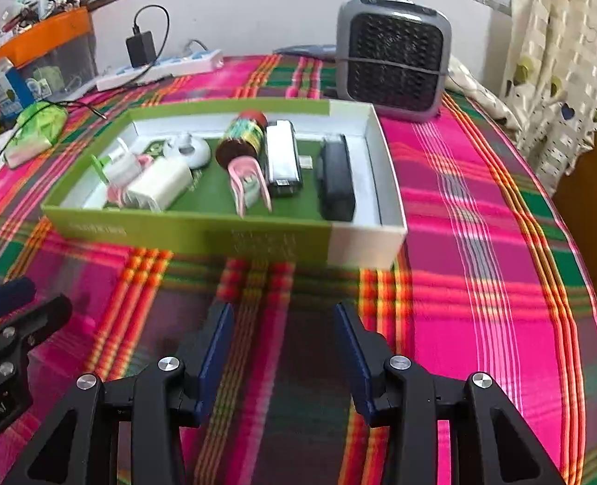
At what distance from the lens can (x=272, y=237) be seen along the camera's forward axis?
0.141m

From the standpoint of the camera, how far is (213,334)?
0.088m

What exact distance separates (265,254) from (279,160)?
0.213ft

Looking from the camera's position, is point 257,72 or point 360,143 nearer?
point 360,143

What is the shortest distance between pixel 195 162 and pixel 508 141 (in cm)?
36.6

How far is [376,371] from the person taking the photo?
0.248 ft

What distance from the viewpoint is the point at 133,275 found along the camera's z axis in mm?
152

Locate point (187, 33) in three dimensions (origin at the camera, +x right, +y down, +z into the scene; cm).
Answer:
(-24.9, -48.4, 49.1)

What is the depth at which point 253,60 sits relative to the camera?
1.402ft

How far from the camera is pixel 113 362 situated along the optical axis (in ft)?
0.385

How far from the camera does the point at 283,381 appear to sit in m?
0.120

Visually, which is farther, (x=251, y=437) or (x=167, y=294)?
(x=167, y=294)

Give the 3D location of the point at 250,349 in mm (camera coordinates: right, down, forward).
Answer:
(-22, 52, 129)

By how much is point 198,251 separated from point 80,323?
88mm

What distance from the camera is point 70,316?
0.118m

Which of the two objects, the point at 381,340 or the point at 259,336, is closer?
the point at 381,340

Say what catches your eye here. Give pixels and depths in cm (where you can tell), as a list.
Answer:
- white adapter (159, 185): 17.3 cm
- white power strip (159, 64): 38.4 cm
- red cap (253, 117): 21.1 cm
- grey fan heater (394, 58): 22.1 cm
- pink clip (243, 163): 18.8 cm
- curtain (570, 55)

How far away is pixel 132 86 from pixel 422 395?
1.828 ft
